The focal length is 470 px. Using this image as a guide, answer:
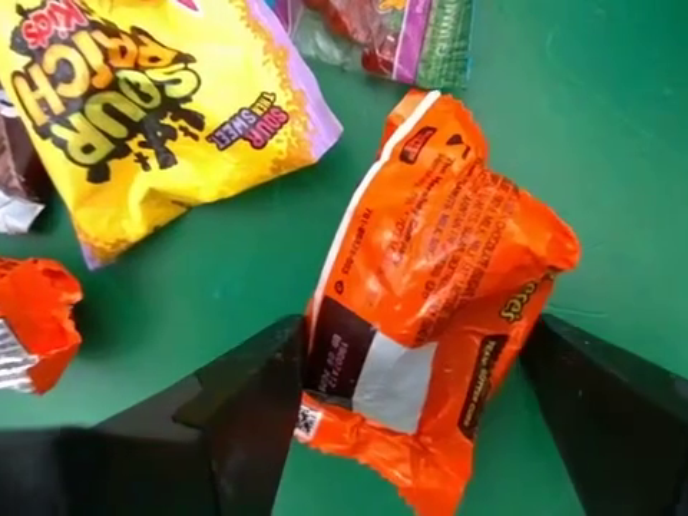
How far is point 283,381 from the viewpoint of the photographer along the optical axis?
0.08 meters

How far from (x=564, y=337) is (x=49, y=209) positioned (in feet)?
0.40

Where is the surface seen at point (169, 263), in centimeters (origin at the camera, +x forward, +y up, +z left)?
(11.3, -0.1, 4.1)

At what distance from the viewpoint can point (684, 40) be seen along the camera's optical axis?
0.09m

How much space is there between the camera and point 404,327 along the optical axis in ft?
0.29

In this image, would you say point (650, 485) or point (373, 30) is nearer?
point (650, 485)

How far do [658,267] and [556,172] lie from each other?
0.03m

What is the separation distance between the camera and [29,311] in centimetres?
9.9

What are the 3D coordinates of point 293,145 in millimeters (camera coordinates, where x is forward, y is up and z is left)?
(92, 22, 10)

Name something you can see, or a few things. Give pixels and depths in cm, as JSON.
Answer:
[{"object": "yellow Sour Patch packet", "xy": [152, 99], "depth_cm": 9.1}, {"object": "orange packet", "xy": [433, 287], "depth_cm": 8.7}]

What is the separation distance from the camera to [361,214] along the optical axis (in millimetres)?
93

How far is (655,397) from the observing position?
0.213 feet

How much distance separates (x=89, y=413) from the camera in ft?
0.38

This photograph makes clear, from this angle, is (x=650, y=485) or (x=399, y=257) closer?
(x=650, y=485)

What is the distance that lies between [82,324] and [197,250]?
0.03 metres

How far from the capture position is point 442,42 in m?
0.09

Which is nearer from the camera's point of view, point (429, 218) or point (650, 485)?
point (650, 485)

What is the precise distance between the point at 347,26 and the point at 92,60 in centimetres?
5.0
